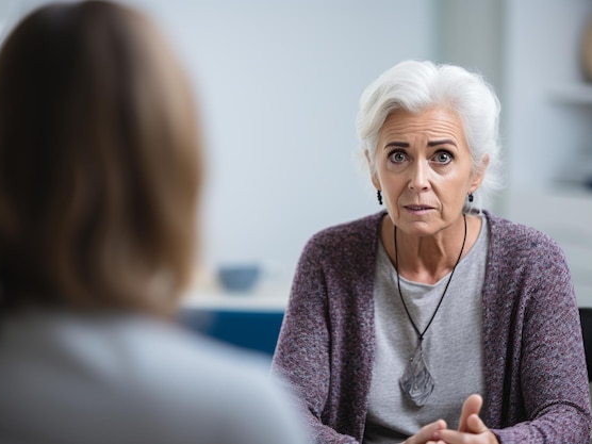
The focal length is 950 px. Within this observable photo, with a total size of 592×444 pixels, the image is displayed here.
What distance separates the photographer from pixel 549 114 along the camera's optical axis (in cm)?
350

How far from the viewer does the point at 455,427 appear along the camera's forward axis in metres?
1.79

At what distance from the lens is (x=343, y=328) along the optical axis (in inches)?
73.1

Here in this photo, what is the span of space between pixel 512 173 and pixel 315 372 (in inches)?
74.0

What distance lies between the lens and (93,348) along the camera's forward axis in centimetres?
79

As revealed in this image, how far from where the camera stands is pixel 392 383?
1.81 m

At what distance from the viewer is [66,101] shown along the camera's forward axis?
2.68 ft

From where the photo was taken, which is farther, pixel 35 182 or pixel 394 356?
pixel 394 356

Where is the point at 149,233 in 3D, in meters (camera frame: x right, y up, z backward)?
(-0.13, -0.01, -0.83)

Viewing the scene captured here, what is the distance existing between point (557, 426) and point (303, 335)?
0.50m

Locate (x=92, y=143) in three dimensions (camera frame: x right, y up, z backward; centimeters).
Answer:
(-17, 7, -81)

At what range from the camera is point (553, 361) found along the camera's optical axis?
172 cm

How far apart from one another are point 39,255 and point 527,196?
2800 millimetres

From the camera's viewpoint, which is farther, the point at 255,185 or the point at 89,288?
the point at 255,185

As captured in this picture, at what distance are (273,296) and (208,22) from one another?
1.27 meters

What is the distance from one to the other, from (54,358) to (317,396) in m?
1.06

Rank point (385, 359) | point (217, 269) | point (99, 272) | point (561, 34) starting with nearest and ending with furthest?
1. point (99, 272)
2. point (385, 359)
3. point (217, 269)
4. point (561, 34)

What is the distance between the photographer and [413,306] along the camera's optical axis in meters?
1.85

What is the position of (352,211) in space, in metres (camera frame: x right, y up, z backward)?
(0.25, 0.05, -4.17)

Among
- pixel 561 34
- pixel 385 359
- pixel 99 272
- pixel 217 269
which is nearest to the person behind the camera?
pixel 99 272

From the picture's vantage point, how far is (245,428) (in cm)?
80

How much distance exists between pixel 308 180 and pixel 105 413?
10.7 ft

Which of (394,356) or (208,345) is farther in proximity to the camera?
(394,356)
